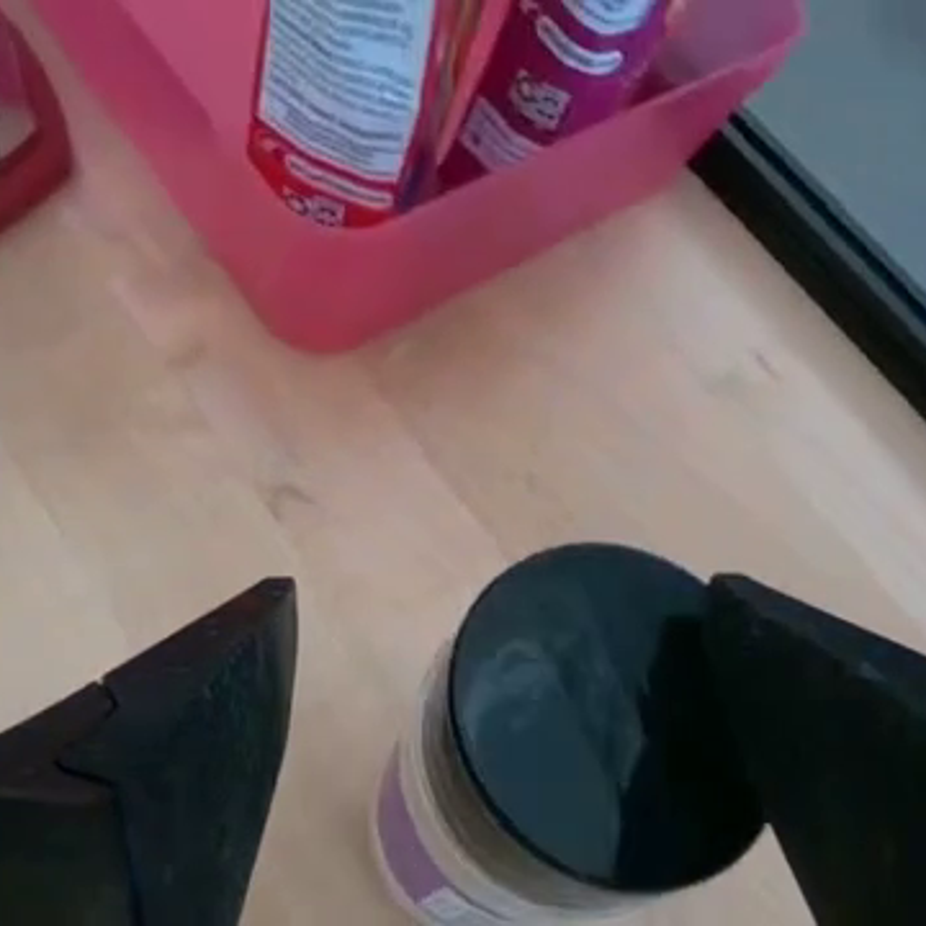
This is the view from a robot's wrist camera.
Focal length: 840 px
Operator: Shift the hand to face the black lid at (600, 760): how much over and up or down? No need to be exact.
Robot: right: 1 cm, then down: 1 cm
